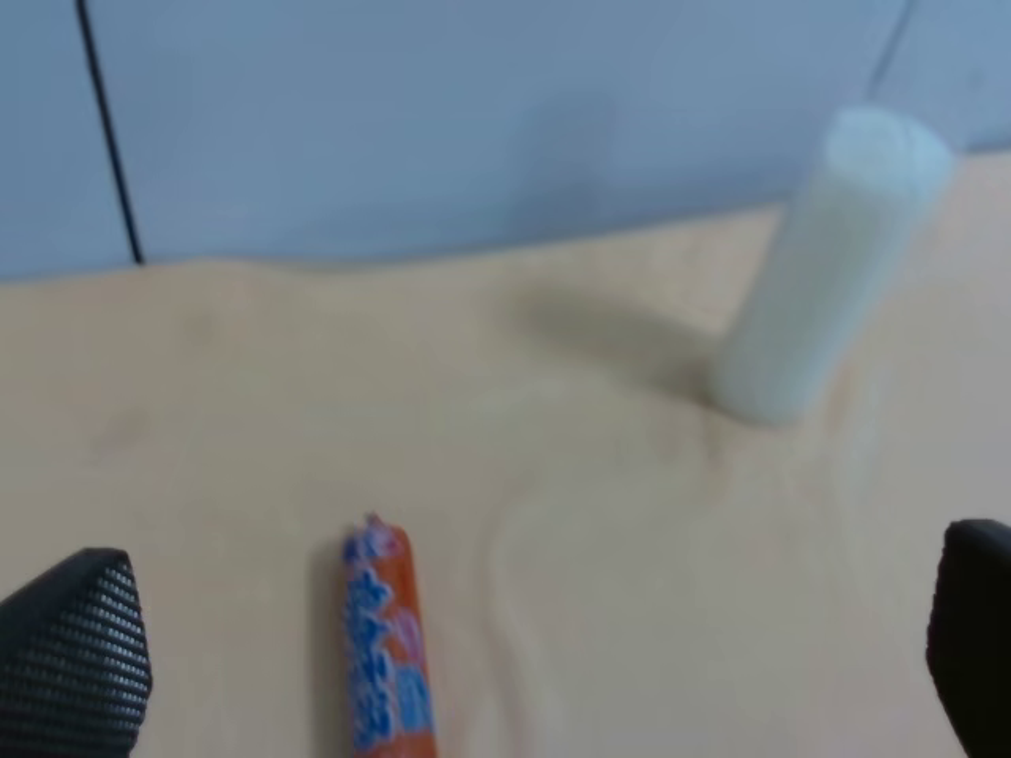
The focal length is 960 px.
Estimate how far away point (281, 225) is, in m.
0.486
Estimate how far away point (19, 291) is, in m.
0.441
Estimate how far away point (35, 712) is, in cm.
9.5
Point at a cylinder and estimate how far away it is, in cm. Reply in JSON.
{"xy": [879, 177], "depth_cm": 33.9}
